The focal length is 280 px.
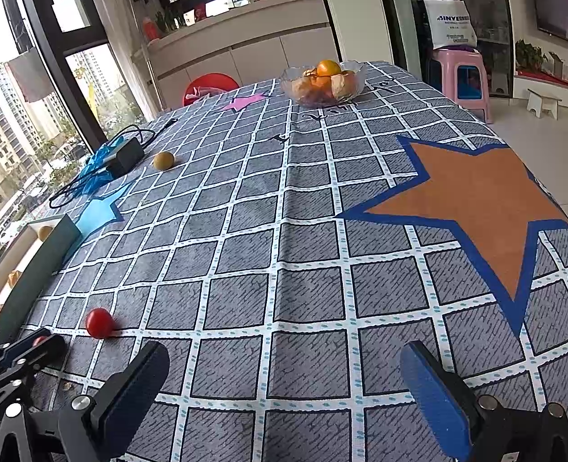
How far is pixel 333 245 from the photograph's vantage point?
16.4 cm

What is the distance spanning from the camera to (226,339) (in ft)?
0.448

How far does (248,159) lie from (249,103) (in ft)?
0.803

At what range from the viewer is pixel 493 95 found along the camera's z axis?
146.1cm

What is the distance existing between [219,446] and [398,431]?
0.078 metres

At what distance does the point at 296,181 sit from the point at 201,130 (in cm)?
27.2

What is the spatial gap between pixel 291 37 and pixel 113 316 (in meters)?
1.563

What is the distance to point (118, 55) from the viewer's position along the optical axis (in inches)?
49.07

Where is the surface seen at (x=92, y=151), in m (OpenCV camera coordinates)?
(-1.001, -0.453, 1.187)

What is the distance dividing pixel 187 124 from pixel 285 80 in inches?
8.85

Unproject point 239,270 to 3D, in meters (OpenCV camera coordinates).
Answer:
(-0.027, 0.024, 0.168)

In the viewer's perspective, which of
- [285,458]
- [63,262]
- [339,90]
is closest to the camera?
[285,458]

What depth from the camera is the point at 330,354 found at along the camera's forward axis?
0.381 ft

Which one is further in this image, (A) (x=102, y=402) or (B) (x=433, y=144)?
(B) (x=433, y=144)

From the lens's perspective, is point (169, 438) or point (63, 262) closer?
point (169, 438)

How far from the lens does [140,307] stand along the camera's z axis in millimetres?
167

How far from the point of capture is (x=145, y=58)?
1243 mm

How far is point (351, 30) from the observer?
1.118 m

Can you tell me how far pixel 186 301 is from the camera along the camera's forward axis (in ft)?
0.528

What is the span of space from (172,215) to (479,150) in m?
0.277

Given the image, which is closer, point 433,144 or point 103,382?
point 103,382

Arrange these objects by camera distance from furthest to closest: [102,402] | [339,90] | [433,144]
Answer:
[339,90], [433,144], [102,402]

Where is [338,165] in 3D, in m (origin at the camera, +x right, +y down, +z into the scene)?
(0.045, -0.056, 0.228)
